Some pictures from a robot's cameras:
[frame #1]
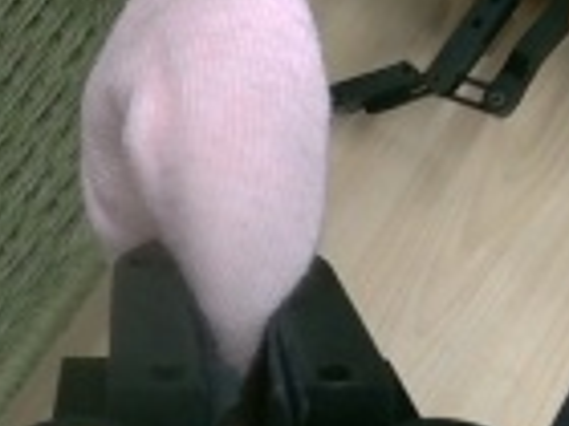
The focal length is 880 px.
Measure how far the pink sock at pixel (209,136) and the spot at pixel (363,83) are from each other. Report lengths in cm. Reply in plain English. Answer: I get 25.2 cm.
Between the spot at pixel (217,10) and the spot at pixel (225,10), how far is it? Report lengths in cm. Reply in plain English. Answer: The distance is about 0.1 cm.
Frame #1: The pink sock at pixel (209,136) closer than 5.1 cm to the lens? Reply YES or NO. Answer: NO
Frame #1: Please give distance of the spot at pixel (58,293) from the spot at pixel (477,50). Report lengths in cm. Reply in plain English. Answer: Around 20.4 cm.
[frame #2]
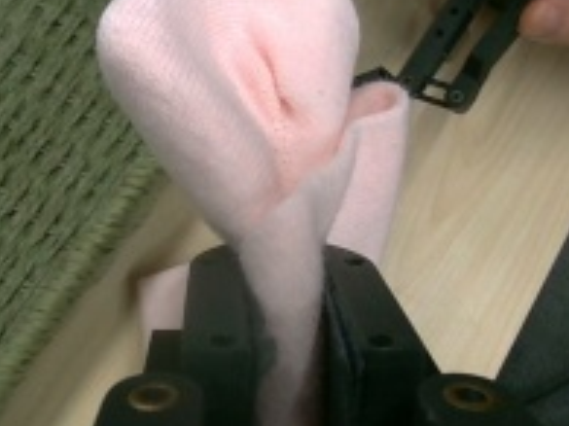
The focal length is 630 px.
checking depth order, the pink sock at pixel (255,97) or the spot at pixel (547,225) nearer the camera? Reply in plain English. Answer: The pink sock at pixel (255,97) is nearer.
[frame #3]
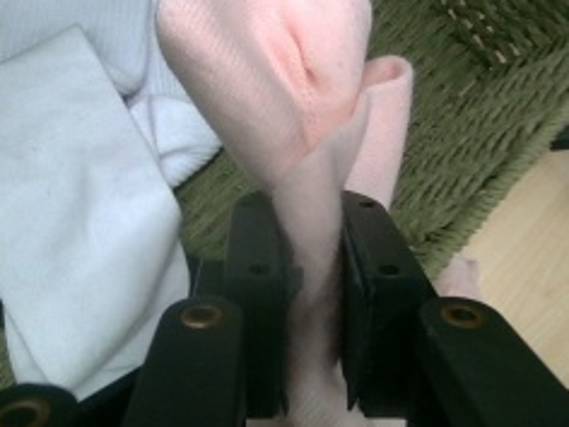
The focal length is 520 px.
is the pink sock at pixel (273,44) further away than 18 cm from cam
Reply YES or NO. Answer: NO
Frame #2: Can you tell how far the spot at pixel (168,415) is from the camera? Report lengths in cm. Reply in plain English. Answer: It's roughly 6.5 cm from the lens.
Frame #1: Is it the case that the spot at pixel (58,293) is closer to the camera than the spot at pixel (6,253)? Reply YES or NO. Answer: YES
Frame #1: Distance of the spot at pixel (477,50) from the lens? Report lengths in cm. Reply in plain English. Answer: Looks like 33.8 cm.
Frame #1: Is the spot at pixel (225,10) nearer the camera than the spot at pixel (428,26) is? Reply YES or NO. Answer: YES
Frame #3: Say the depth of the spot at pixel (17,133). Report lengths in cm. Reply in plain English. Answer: The spot at pixel (17,133) sits about 20.9 cm away.
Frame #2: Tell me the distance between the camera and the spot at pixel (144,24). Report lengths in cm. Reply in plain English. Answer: 8.1 cm.
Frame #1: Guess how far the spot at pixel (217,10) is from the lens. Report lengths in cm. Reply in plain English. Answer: The camera is 9.4 cm from the spot at pixel (217,10).
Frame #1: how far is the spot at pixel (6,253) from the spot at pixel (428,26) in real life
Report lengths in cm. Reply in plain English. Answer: About 20.6 cm apart.
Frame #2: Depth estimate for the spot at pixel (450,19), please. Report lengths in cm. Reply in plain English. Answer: Somewhere near 27.9 cm.
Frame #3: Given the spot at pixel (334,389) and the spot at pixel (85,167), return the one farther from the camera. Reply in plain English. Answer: That would be the spot at pixel (85,167).
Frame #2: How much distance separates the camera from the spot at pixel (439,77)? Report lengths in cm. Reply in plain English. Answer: It's about 31.7 cm away.
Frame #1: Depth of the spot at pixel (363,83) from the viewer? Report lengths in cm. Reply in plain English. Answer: It's roughly 34.1 cm from the lens.
